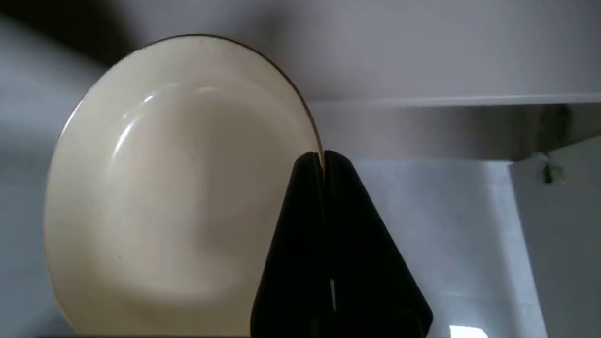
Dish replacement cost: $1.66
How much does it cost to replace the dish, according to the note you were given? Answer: $1.66
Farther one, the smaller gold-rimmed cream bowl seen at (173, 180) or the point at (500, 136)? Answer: The point at (500, 136).
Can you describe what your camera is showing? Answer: A cream dish with a thin brown rim is at the left, with my black gripper fingers at its edge and grey surfaces around it.
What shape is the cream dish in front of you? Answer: The dish is round.
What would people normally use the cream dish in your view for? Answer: It is normally used for holding or serving food.
